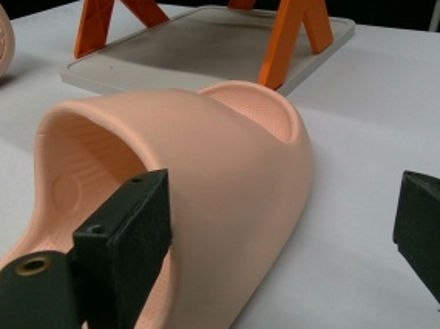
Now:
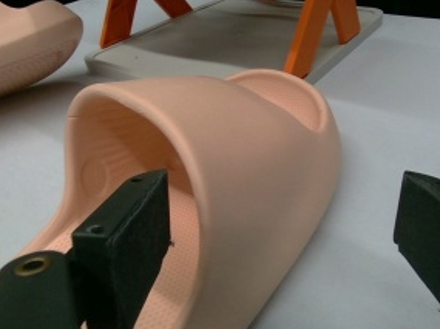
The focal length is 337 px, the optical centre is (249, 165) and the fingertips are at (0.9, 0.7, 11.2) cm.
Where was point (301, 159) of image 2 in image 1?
[273, 171]
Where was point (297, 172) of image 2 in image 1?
[269, 183]
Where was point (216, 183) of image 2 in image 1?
[188, 196]
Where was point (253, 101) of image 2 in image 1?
[225, 114]
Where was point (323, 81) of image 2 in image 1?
[296, 91]
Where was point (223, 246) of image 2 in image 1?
[198, 255]
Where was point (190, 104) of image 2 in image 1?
[161, 119]
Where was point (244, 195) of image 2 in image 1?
[217, 206]
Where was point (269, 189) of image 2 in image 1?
[242, 199]
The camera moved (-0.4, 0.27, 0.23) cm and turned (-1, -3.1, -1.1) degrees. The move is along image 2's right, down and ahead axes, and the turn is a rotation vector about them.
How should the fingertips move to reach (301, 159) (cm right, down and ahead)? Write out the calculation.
Same point in image 1: (273, 171)
Lens distortion: small
Without the rotation = (273, 171) rotated by (1, 3.1, 1.1) degrees = (291, 166)
Shift in x = 291 - 301 = -10 px
Pixels from centre = 291 - 249 = 42 px
Depth = (focal length * move right - pixels from centre * move ahead) / shift = (337 * (-0.4) - 42 * 0.23) / (-10) = (-134.8 - 9.66) / (-10) = -144.46 / (-10) = 14.4 cm
Right of the camera = (x - centre x) * depth / focal length = (301 - 249) * 14.4 / 337 = 2.2 cm
Down from the camera = (y - centre y) * depth / focal length = (159 - 165) * 14.4 / 337 = -0.3 cm
From the fingertips = (right, down, depth) - fingertips = (2.2, -0.3, 14.4) - (0.9, 0.7, 11.2) = (1.3, -1.0, 3.2) cm
Between the fingers? no
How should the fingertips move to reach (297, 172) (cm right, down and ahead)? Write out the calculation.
Same point in image 1: (269, 183)
Lens distortion: small
Without the rotation = (269, 183) rotated by (1, 3.1, 1.1) degrees = (287, 178)
Shift in x = 287 - 297 = -10 px
Pixels from centre = 287 - 249 = 38 px
Depth = (focal length * move right - pixels from centre * move ahead) / shift = (337 * (-0.4) - 38 * 0.23) / (-10) = (-134.8 - 8.74) / (-10) = -143.54 / (-10) = 14.4 cm
Right of the camera = (x - centre x) * depth / focal length = (297 - 249) * 14.4 / 337 = 2.1 cm
Down from the camera = (y - centre y) * depth / focal length = (172 - 165) * 14.4 / 337 = 0.3 cm
From the fingertips = (right, down, depth) - fingertips = (2.1, 0.3, 14.4) - (0.9, 0.7, 11.2) = (1.2, -0.4, 3.2) cm
Between the fingers? no
